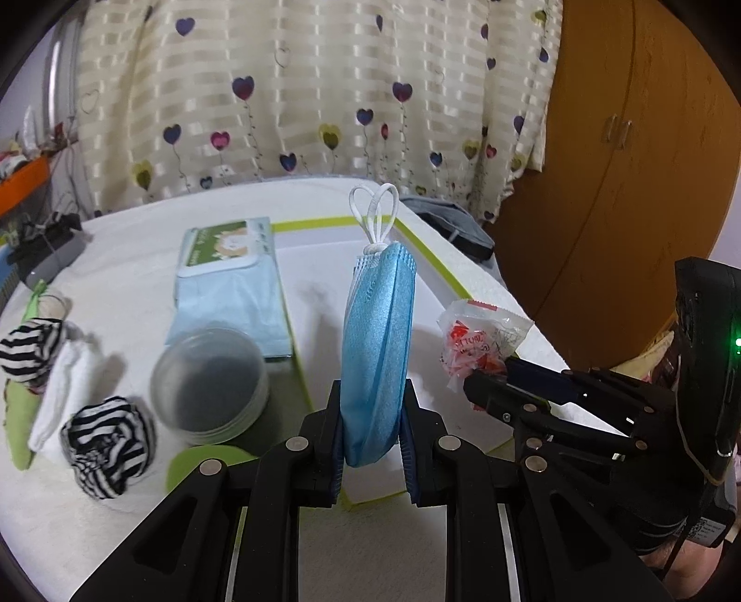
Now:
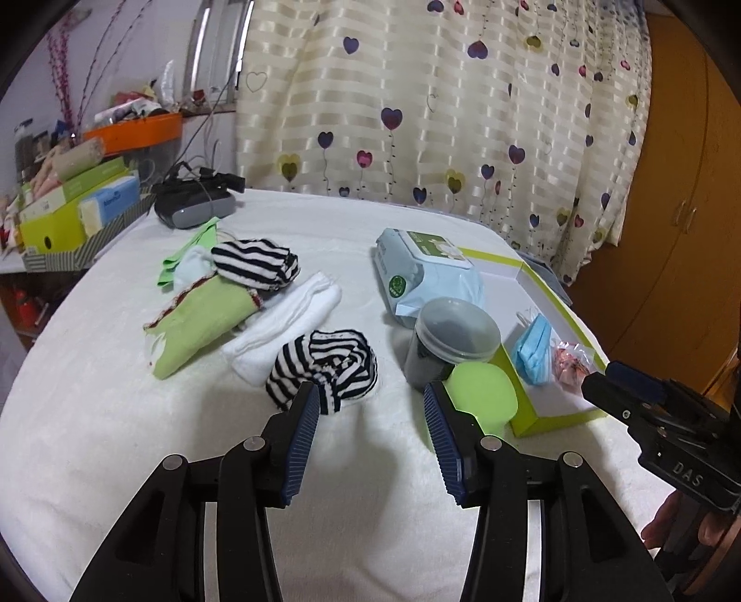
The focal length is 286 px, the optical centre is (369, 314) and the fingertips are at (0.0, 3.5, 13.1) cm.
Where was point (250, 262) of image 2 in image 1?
[14, 358]
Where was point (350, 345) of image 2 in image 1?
[114, 418]
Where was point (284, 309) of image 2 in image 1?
[50, 393]
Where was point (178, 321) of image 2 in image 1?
[8, 418]
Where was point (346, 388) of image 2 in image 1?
[121, 468]
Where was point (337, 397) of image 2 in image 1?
[113, 480]
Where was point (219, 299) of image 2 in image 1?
[16, 394]
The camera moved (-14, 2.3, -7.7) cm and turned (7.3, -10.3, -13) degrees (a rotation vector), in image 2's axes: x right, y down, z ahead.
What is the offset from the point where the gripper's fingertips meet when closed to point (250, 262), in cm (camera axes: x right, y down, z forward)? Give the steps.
In image 1: (14, 358)
Lens distortion: too large to triangulate
Depth ≈ 18.4 cm
Right of the camera ≈ -8.3 cm
Down from the camera ≈ -3.6 cm
From the fingertips = (right, down, depth) - fingertips = (-8.3, -3.6, 18.4) - (0.0, 3.5, 13.1) = (-8.3, -7.1, 5.3) cm
Would the fingertips close on that exact spot? no
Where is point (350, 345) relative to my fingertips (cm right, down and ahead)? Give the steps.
In image 1: (114, 418)
Lens distortion: too large to triangulate
Depth ≈ 21.7 cm
Right of the camera = (x - centre x) × depth / focal length = (350 - 369) × 21.7 / 286 = -1.4 cm
Down from the camera = (y - centre y) × depth / focal length = (345 - 314) × 21.7 / 286 = 2.4 cm
From the fingertips = (right, down, depth) - fingertips = (-1.4, 2.4, 21.7) - (0.0, 3.5, 13.1) = (-1.4, -1.1, 8.6) cm
Would the fingertips close on that exact spot? no
